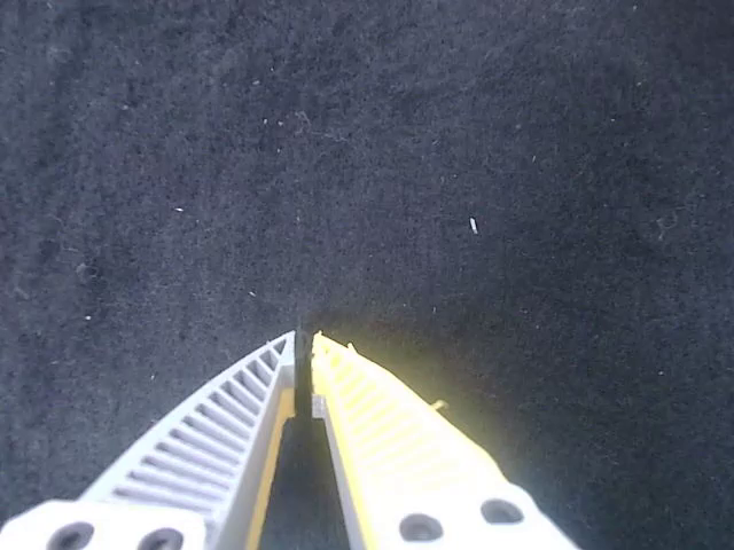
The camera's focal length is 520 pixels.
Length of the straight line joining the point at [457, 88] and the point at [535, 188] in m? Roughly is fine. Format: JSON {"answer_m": 0.03}
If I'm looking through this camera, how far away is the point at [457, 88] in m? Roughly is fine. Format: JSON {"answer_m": 0.14}
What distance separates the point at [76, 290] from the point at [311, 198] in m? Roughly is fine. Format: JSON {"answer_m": 0.07}
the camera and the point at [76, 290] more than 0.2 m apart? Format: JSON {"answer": false}
